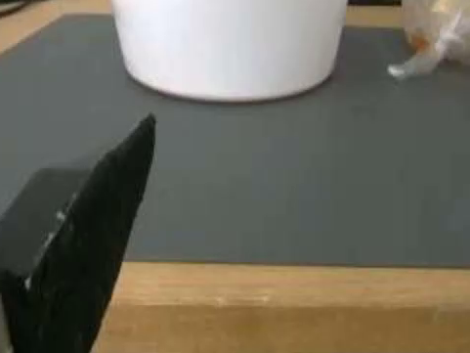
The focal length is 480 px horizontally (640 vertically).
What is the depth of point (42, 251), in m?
0.084
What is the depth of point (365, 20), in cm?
62.1
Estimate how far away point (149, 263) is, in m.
0.234
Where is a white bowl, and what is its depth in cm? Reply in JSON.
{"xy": [229, 14], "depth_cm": 34.9}
